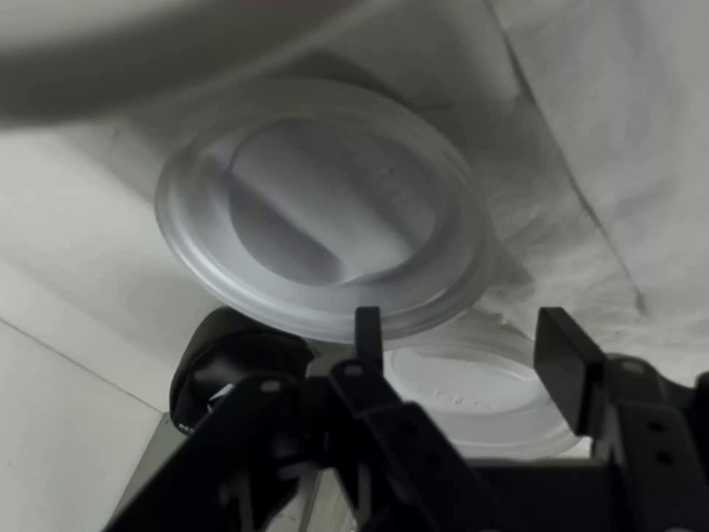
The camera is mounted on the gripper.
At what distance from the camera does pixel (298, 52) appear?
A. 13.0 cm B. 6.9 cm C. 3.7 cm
A. 13.0 cm
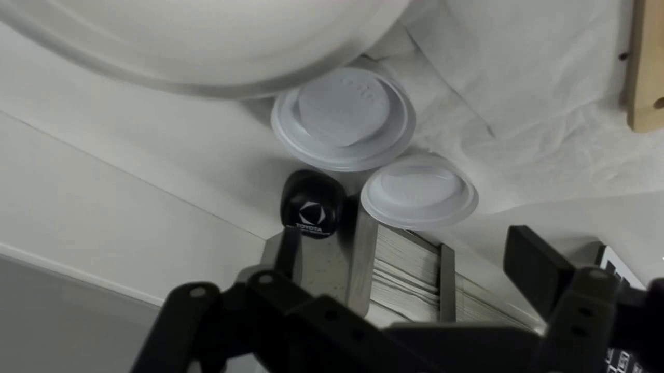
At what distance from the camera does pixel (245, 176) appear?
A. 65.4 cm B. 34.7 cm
B. 34.7 cm
